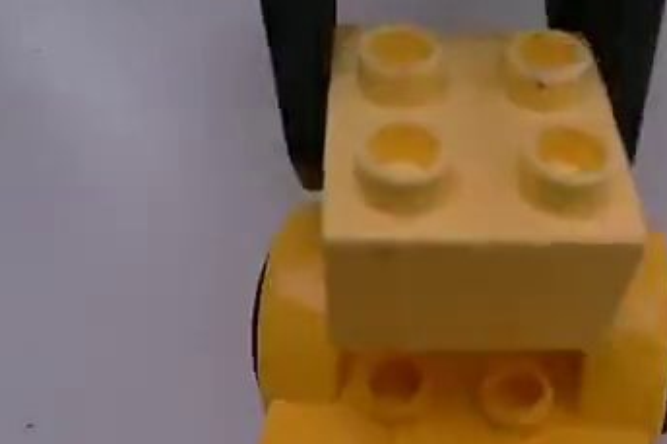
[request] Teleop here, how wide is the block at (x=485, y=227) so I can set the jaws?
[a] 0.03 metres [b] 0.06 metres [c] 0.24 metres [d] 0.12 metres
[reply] [a]
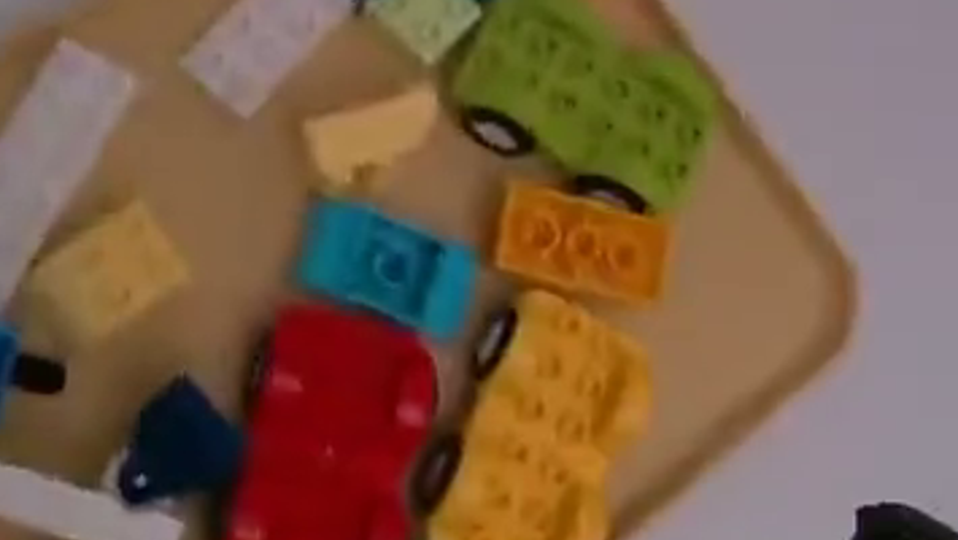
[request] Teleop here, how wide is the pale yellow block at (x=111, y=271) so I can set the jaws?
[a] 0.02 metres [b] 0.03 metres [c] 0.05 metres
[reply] [c]
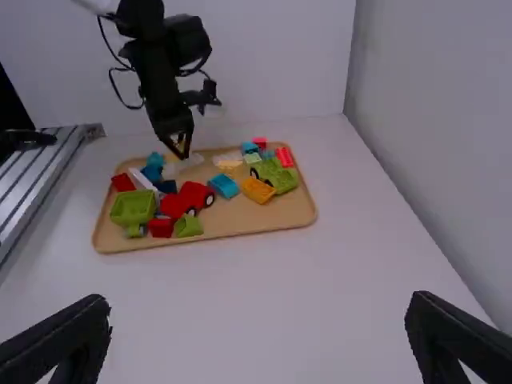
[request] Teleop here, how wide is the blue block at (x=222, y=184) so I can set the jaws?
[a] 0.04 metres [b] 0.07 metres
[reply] [a]
